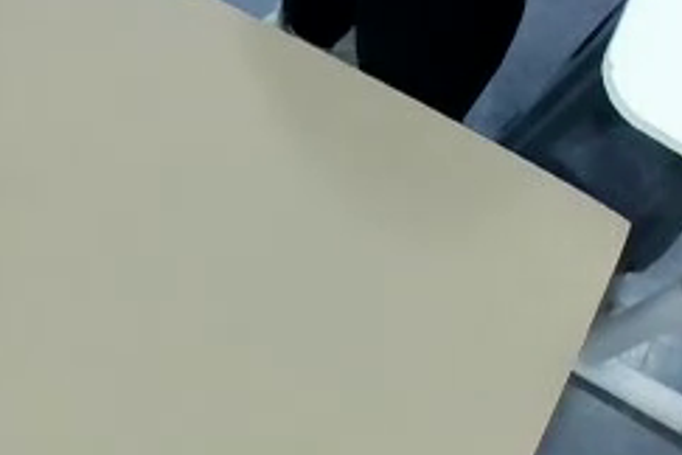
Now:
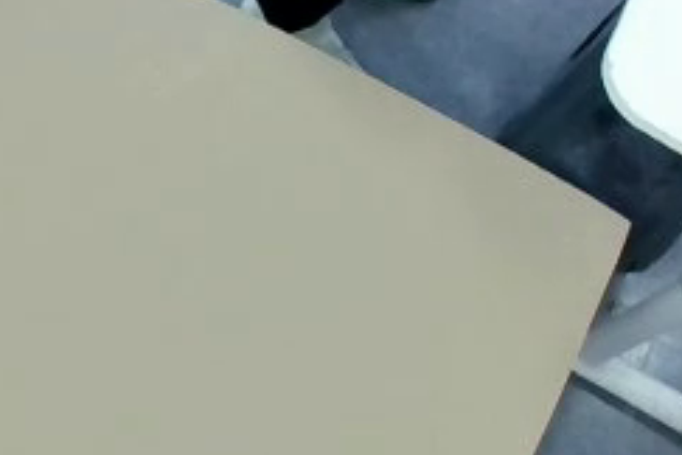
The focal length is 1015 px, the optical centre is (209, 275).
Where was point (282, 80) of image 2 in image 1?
[290, 83]
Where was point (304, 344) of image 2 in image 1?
[305, 344]
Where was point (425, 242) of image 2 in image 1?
[426, 243]
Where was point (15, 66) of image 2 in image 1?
[16, 65]
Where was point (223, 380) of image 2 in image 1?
[224, 380]
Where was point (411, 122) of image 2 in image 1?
[412, 122]
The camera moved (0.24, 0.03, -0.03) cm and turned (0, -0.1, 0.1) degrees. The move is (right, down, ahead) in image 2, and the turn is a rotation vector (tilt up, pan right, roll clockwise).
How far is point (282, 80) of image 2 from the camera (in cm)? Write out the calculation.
In image 1: (290, 83)
Lens distortion: small
Corrected for the turn = (290, 83) rotated by (0, 0.1, -0.1) degrees = (291, 83)
Parallax in x = 291 − 282 = 9 px, too small to triangulate
Estimated depth ≈ 74.4 cm
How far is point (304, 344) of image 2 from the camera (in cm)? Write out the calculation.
In image 1: (305, 344)
Lens distortion: small
Corrected for the turn = (305, 344) rotated by (0, 0.1, -0.1) degrees = (307, 344)
Parallax in x = 307 − 304 = 3 px, too small to triangulate
Estimated depth ≈ 69.1 cm
